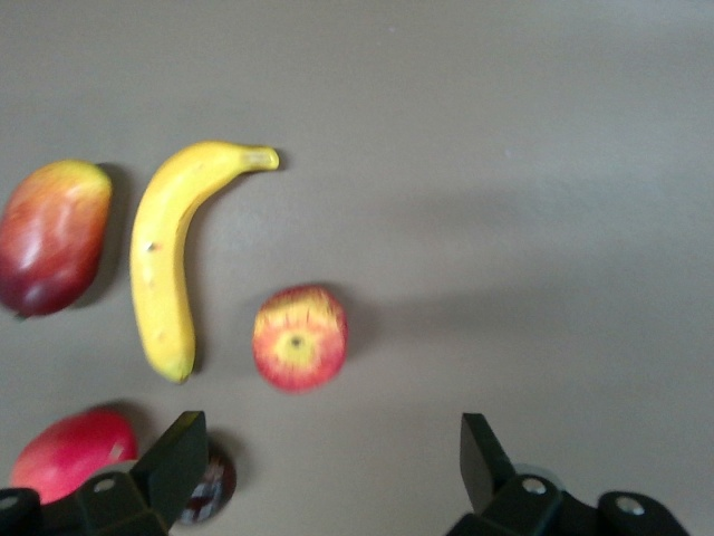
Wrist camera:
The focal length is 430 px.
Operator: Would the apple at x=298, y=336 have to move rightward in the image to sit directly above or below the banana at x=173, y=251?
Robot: No.
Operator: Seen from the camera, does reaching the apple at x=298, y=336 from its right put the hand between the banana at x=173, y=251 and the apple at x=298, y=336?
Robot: No.
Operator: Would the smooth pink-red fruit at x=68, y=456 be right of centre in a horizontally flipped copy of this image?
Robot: Yes.
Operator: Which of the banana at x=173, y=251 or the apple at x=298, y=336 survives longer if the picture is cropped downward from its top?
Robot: The apple.
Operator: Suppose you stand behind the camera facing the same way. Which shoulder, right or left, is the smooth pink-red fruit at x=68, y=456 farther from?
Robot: Right.
